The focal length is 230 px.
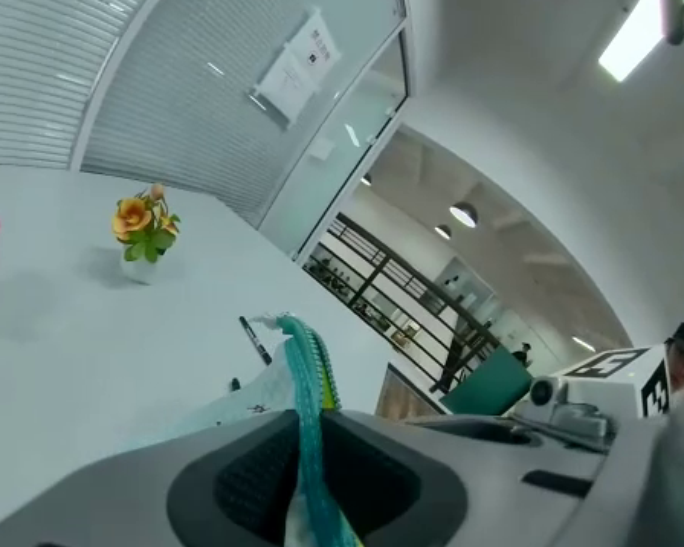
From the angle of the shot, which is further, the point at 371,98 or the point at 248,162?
the point at 371,98

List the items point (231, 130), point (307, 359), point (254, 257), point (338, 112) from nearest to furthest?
point (307, 359)
point (254, 257)
point (231, 130)
point (338, 112)

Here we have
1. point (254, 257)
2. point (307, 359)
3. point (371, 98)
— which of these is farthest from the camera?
point (371, 98)

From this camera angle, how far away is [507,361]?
1979 mm

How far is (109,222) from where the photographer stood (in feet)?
1.13

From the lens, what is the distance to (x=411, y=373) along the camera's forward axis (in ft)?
7.98

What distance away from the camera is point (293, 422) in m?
0.09

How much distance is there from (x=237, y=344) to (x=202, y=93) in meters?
0.87

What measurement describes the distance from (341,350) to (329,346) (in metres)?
0.04

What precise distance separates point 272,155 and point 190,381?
1.21 m

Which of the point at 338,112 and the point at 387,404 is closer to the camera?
the point at 338,112

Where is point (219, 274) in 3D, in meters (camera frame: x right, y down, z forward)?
(-0.272, -0.003, 0.469)

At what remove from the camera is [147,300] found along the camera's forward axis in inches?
10.98

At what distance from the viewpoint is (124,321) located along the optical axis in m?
0.22

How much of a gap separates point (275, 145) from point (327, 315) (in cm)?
97.1

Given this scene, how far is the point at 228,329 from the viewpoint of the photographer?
0.35 metres

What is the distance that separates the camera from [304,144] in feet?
4.29

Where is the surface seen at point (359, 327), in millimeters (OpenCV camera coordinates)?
(58, 171, 721)

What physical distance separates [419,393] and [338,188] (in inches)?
90.09

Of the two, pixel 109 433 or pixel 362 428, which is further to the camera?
pixel 109 433

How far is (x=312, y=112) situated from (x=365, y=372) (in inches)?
52.09

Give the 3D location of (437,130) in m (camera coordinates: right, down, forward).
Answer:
(0.960, -1.407, 2.089)

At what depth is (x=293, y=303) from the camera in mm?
585
